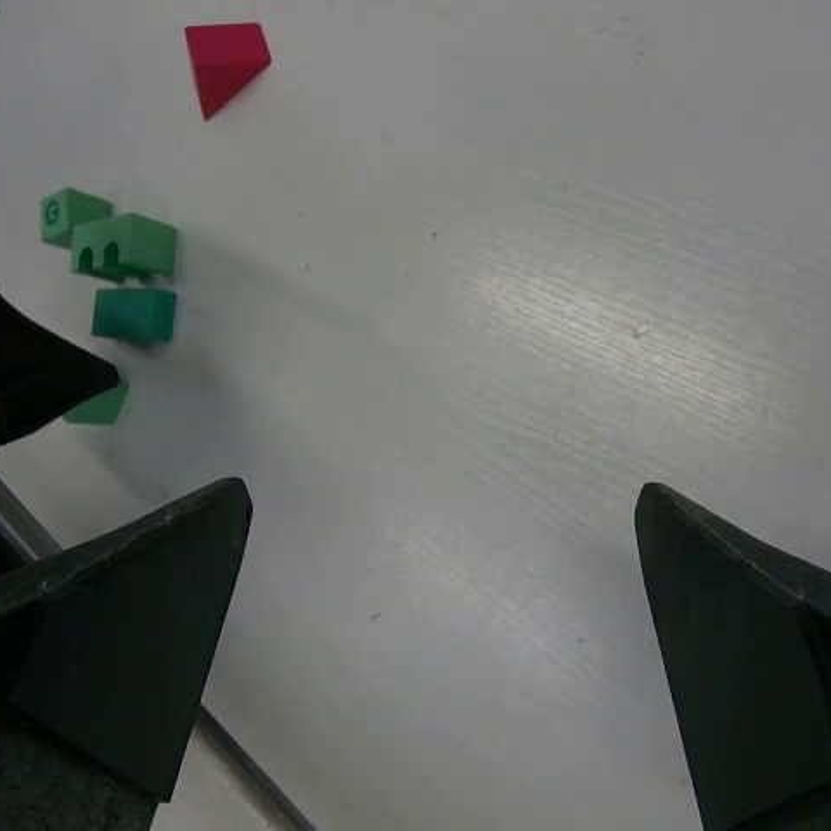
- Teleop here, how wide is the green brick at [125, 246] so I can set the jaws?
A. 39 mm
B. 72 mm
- A. 39 mm
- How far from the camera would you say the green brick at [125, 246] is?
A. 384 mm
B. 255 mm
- A. 384 mm
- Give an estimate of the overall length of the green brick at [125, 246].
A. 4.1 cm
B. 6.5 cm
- B. 6.5 cm
